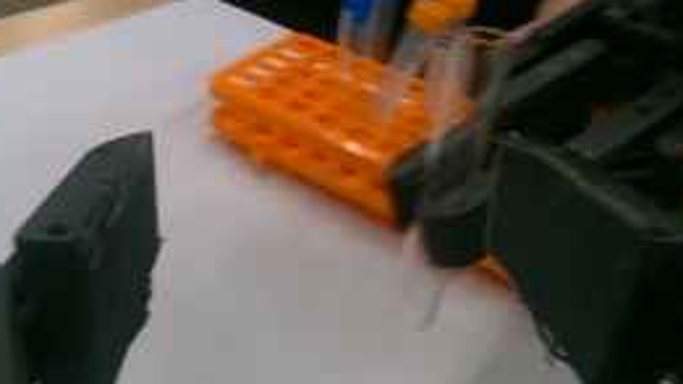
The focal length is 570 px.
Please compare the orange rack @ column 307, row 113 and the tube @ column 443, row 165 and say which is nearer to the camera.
the tube
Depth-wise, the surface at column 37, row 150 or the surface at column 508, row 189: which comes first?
the surface at column 508, row 189
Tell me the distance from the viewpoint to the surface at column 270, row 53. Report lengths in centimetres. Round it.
42 cm
